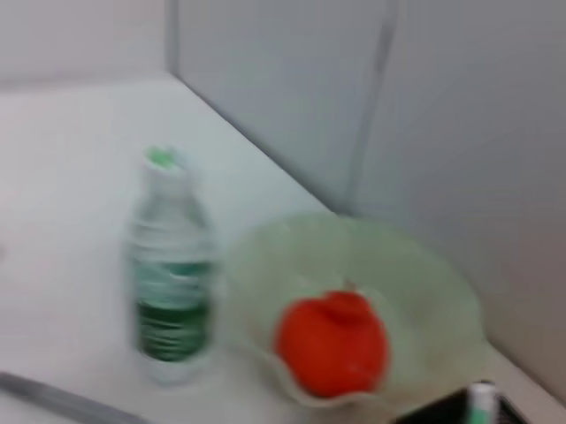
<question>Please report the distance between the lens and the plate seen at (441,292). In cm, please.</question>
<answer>The plate seen at (441,292) lies at roughly 47.7 centimeters from the camera.</answer>
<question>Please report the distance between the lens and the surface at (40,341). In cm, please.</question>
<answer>The surface at (40,341) lies at roughly 42.3 centimeters from the camera.</answer>
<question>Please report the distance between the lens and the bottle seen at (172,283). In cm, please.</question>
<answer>The bottle seen at (172,283) lies at roughly 35.0 centimeters from the camera.</answer>
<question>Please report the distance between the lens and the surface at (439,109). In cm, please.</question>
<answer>The surface at (439,109) lies at roughly 48.5 centimeters from the camera.</answer>
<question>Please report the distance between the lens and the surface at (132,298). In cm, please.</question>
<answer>The surface at (132,298) lies at roughly 37.5 centimeters from the camera.</answer>
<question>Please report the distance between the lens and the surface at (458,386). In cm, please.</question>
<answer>The surface at (458,386) lies at roughly 41.1 centimeters from the camera.</answer>
